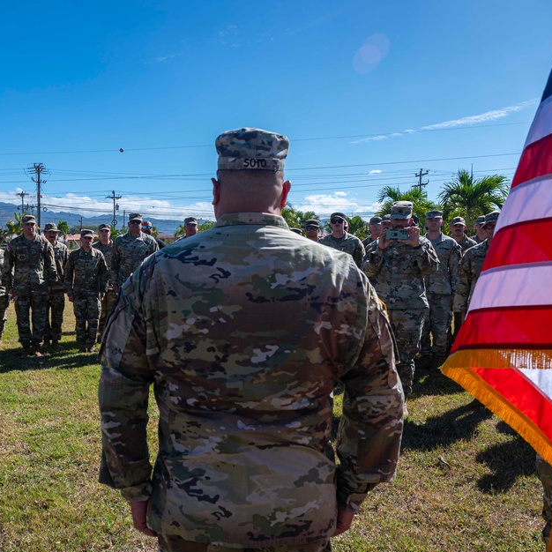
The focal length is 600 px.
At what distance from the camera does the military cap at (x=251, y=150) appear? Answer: About 164.0 cm.
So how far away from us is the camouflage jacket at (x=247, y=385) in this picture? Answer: About 161.2 cm.
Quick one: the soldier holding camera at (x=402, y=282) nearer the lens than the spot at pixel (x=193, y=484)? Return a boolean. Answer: False
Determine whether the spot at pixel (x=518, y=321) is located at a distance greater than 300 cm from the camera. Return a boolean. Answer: False
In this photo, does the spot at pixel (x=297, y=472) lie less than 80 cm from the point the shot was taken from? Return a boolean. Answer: False
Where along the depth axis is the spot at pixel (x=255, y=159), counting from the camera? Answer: About 164.4 cm.
